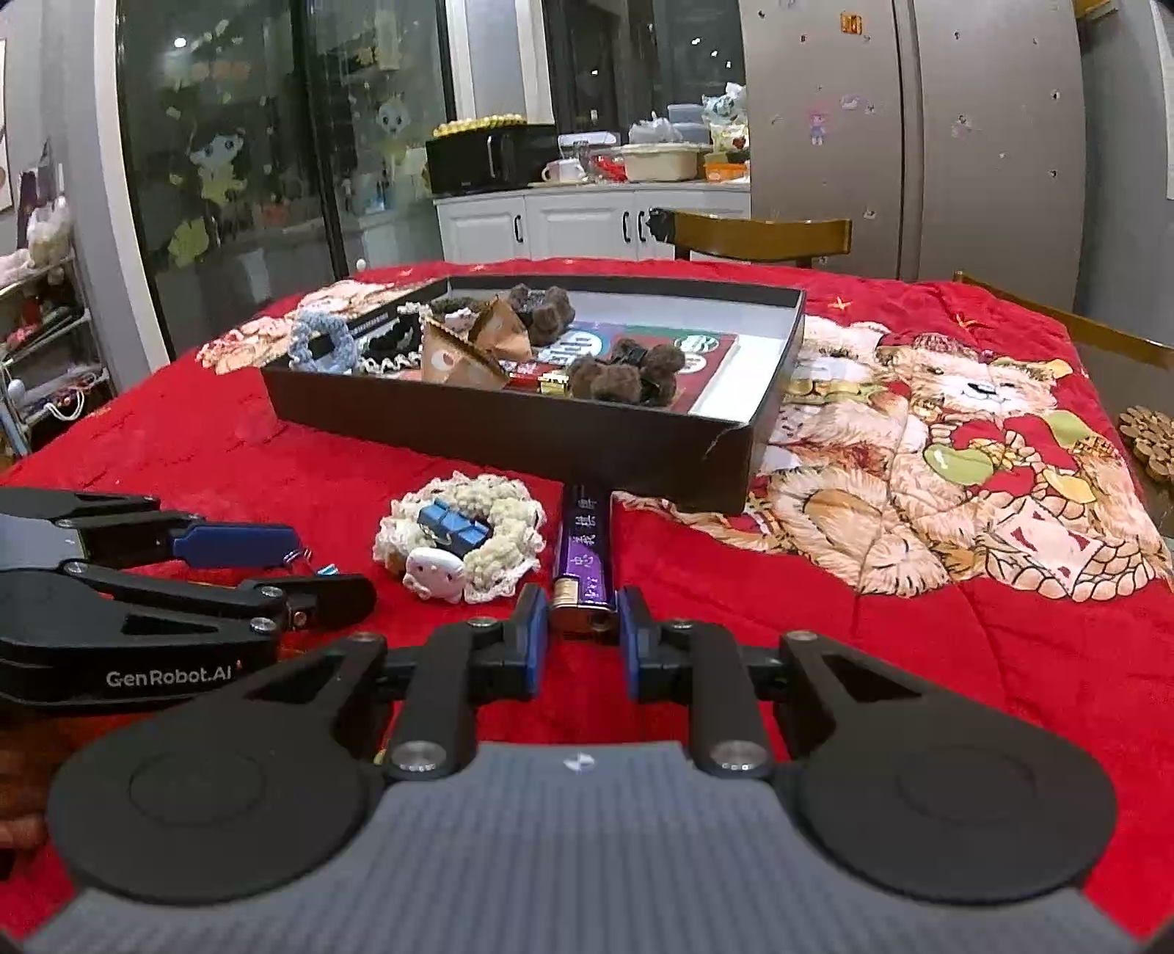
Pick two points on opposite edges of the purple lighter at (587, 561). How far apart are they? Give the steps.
Physical size ≈ 1.8 cm
Edge pixels: (557, 559), (611, 563)
Apparent size = √((611 - 557)² + (563 - 559)²) = 54 px
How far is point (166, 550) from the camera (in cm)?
17.2
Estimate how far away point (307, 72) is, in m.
1.453
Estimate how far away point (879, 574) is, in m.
0.178
